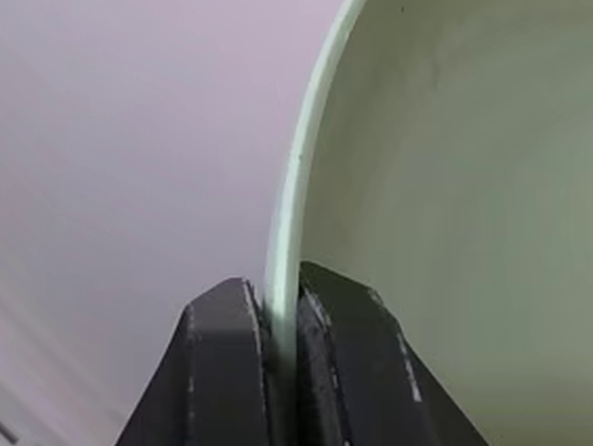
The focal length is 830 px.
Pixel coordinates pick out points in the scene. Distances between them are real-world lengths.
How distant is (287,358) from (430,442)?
20 mm

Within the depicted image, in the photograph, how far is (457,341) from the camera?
4.90 inches

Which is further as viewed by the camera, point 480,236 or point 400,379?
point 480,236

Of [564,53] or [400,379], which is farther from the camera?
[564,53]

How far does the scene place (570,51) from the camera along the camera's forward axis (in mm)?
151

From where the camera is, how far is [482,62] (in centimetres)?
13.7

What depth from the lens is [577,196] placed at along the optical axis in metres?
0.147

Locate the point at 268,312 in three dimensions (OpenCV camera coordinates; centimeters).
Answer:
(-0.3, 0.9, 8.5)

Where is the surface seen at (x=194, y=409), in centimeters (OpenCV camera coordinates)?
(-0.8, 1.5, 6.7)

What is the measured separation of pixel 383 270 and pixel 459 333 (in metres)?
0.017

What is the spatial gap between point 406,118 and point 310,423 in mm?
63

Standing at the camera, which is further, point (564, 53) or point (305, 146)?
point (564, 53)

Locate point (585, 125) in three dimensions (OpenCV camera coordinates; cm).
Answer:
(5.0, -1.7, 15.2)

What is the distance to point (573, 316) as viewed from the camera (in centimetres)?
13.8

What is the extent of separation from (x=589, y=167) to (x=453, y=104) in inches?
1.28

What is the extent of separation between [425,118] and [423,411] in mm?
68

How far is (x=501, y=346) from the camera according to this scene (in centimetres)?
12.9

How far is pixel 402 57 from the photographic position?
0.407 ft

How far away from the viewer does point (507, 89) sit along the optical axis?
142mm

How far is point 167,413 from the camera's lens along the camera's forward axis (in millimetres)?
70
